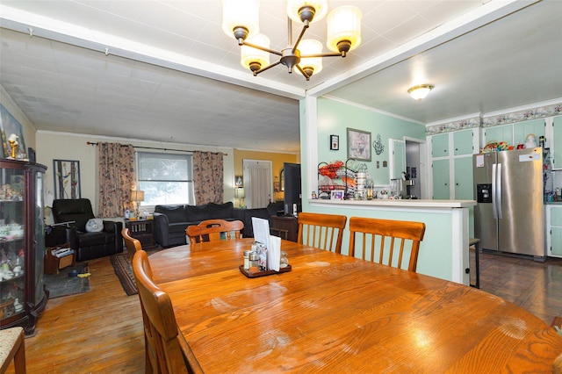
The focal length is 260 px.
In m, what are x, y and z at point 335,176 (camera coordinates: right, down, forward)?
(0.70, -0.13, 3.35)

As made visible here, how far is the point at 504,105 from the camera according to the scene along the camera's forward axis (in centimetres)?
427

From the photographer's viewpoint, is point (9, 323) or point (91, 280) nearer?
point (9, 323)

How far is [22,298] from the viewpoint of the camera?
2.17 metres

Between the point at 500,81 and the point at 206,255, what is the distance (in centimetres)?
397

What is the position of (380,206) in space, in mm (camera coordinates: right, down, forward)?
(975, 193, 2559)

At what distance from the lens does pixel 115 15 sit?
1869 mm

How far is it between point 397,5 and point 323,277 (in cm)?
194

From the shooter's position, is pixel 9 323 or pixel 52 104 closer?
pixel 9 323

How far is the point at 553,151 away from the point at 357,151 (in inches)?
124

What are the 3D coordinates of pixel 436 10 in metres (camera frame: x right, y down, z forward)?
(1.14, -1.29, 1.92)

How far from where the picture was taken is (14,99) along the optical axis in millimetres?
3369

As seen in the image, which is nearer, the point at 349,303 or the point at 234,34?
the point at 349,303

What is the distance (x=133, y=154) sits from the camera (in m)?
5.80

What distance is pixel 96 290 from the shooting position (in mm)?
3012

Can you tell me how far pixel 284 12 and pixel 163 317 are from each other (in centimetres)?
207

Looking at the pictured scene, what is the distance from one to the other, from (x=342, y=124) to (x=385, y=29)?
66.2 inches

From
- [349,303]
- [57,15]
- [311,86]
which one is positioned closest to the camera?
[349,303]

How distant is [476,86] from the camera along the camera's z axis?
338 centimetres

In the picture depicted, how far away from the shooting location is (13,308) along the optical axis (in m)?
2.12

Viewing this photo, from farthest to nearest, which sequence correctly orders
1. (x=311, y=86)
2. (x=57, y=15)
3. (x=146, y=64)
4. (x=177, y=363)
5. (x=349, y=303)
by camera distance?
(x=311, y=86) → (x=146, y=64) → (x=57, y=15) → (x=349, y=303) → (x=177, y=363)

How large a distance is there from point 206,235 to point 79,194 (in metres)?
4.52

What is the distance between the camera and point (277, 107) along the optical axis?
400 cm
